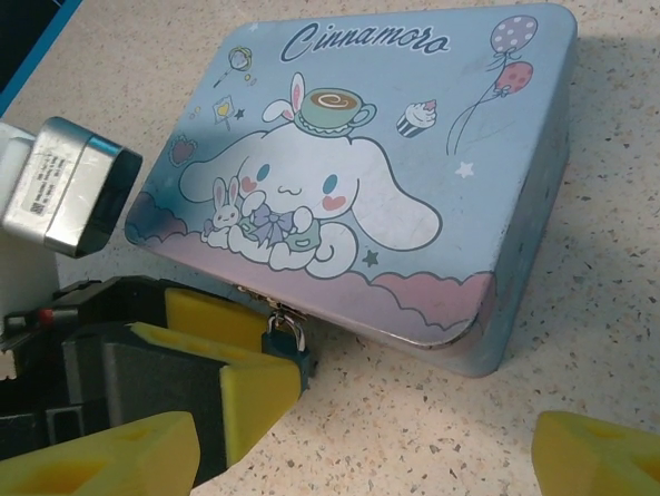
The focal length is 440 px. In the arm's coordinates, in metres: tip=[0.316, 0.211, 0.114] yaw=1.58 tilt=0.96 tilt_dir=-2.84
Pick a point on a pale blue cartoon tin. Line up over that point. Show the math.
Pale blue cartoon tin: pixel (360, 169)
Spot straight below the gripper: (462, 453)
Gap right in the image: about -0.011 m
Gap up in the image: about 0.092 m
Image right, in the arm's axes = (cos(yaw), sin(yaw)) = (cos(1.58), sin(1.58)) = (-0.009, 1.000)
Image up, in the arm's axes = (-sin(yaw), cos(yaw)) = (-1.000, -0.009)
Move = gap right * image right + gap up * image up = -0.011 * (-0.009, 1.000) + 0.092 * (-1.000, -0.009) = (-0.092, -0.012) m
Goal = tip + move = (0.316, 0.211) + (-0.092, -0.012) = (0.224, 0.199) m
Length of the move = sqrt((-0.092)^2 + (-0.012)^2) = 0.093 m
Lined up before moving (within 0.02 m)? 0.093 >= 0.02, so no
